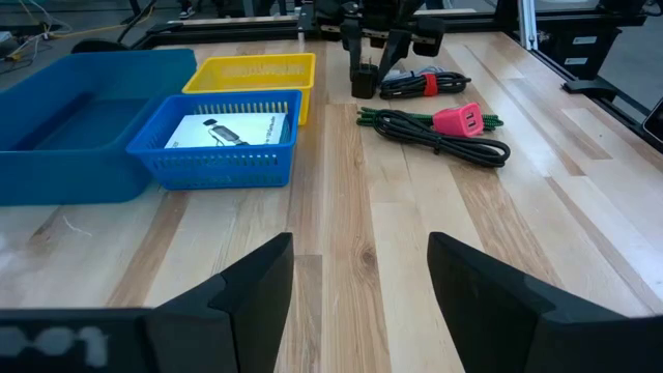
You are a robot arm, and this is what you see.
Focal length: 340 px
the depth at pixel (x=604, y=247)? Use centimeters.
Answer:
Somewhere near 27.4 cm.
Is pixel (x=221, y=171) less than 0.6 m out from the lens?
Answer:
yes
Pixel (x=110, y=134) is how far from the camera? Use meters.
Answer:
The depth is 0.433 m.
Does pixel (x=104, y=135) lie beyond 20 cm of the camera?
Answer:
yes
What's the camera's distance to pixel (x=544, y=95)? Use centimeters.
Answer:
47.5 cm or so.
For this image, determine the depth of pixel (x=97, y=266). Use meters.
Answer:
It's about 0.274 m away.
